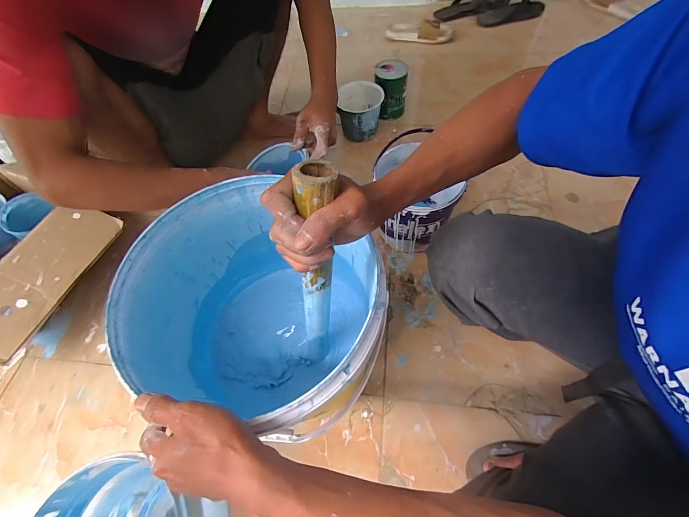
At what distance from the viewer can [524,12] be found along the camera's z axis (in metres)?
1.308

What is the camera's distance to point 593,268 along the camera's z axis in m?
0.346

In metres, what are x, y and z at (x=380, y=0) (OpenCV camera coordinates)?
(0.166, -1.176, 1.424)

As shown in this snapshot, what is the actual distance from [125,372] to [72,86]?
44.9 cm

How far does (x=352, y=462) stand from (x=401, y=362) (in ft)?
0.653

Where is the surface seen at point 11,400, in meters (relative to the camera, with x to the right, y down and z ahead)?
(-0.702, 0.300, 0.660)

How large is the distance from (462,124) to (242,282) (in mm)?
452

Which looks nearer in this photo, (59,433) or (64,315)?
(59,433)

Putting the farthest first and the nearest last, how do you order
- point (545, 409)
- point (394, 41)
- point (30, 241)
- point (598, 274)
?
point (394, 41)
point (30, 241)
point (545, 409)
point (598, 274)

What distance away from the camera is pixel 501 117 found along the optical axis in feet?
1.084

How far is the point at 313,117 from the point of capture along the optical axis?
0.613m

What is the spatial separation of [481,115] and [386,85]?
2.229ft

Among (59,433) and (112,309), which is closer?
(112,309)

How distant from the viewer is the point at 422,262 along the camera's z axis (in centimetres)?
75.2

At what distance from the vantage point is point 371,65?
1.164m

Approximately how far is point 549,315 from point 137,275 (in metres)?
0.489

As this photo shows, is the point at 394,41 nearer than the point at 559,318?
No

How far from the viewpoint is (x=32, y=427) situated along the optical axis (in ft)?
2.081

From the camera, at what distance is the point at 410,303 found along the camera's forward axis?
27.68 inches

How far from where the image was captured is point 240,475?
0.230m

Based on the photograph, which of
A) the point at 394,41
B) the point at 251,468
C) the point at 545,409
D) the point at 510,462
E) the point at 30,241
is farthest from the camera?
the point at 394,41

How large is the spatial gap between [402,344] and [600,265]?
1.273 feet

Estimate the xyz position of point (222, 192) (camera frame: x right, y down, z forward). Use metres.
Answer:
(-0.170, -0.091, 0.434)
